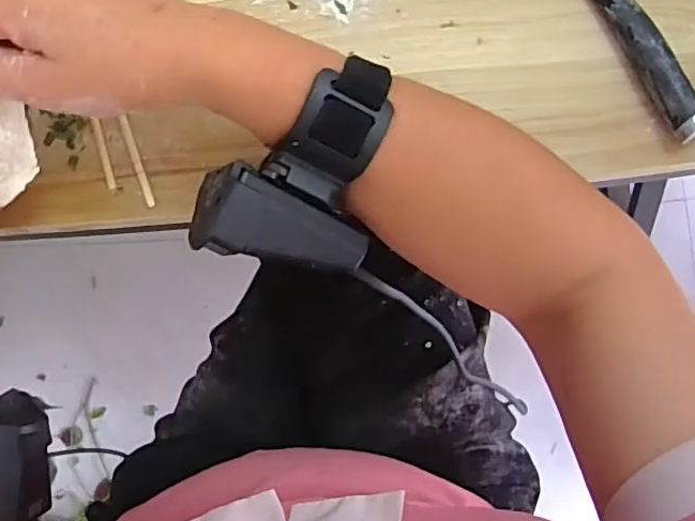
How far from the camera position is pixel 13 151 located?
0.899ft

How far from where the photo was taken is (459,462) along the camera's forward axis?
0.458 m

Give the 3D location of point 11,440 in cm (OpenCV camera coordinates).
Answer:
(-15.0, 8.9, 27.3)

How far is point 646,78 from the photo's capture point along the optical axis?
34.5 centimetres

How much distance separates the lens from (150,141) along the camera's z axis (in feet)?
1.124

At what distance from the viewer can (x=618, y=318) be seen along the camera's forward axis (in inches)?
11.02

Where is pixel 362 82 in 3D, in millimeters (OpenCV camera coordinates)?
(8, -72, 266)

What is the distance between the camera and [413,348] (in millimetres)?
470

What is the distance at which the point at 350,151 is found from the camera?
0.267 m

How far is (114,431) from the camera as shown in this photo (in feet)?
3.313

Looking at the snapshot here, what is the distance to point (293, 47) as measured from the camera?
0.258m
